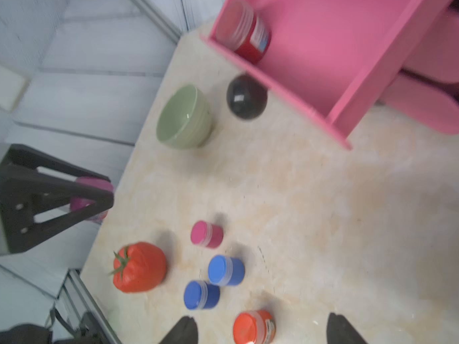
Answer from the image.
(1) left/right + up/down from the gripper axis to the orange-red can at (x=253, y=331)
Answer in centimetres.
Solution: Left by 1.1 centimetres, then down by 11.7 centimetres.
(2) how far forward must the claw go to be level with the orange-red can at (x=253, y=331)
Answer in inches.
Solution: Approximately 2.8 inches.
